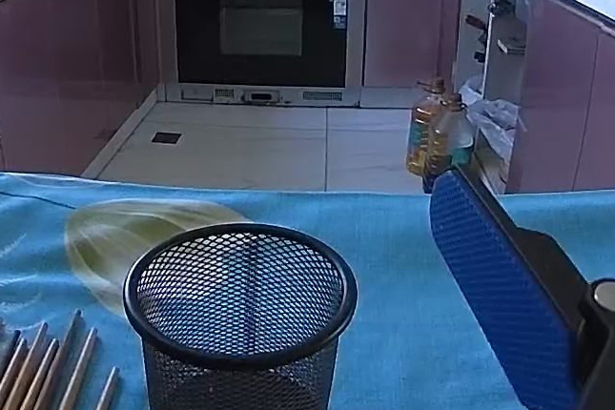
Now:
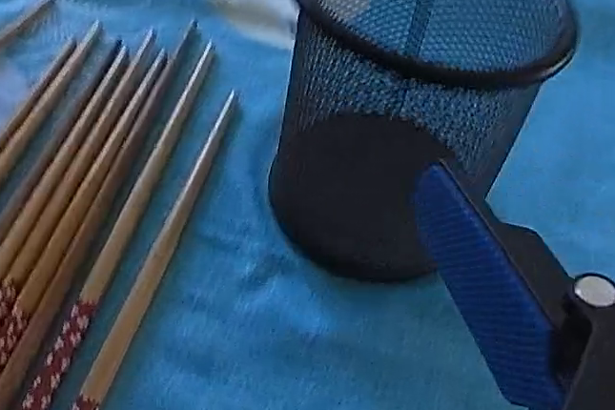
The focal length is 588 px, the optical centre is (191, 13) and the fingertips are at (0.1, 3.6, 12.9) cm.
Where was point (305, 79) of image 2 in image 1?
[150, 365]
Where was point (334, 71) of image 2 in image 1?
[171, 368]
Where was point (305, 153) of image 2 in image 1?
[174, 409]
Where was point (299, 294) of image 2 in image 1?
out of view
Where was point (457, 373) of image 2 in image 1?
out of view
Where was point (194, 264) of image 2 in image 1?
out of view
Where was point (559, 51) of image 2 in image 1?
[339, 317]
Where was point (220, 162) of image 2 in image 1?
out of view
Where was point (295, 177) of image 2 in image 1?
out of view
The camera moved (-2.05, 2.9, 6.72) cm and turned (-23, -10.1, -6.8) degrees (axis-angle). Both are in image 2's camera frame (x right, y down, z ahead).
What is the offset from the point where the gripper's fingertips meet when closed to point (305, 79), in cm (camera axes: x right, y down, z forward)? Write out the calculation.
Match in image 1: (150, 365)
Lens distortion: too large to triangulate
Depth by eye ≈ 17.0 cm
Right of the camera = (x - centre x) · depth / focal length = (305 - 191) · 17.0 / 588 = 3.3 cm
Down from the camera = (y - centre y) · depth / focal length = (79 - 13) · 17.0 / 588 = 1.9 cm
Offset = (right, down, depth) - fingertips = (3.3, 1.9, 17.0) - (0.1, 3.6, 12.9) = (3.2, -1.7, 4.1) cm
Would closing now pinch that exact spot? no
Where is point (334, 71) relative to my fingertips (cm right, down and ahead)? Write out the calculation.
Match in image 1: (171, 368)
Lens distortion: too large to triangulate
Depth by eye ≈ 15.0 cm
Right of the camera = (x - centre x) · depth / focal length = (334 - 191) · 15.0 / 588 = 3.6 cm
Down from the camera = (y - centre y) · depth / focal length = (71 - 13) · 15.0 / 588 = 1.5 cm
Offset = (right, down, depth) - fingertips = (3.6, 1.5, 15.0) - (0.1, 3.6, 12.9) = (3.5, -2.1, 2.1) cm
Would closing now pinch that exact spot? no
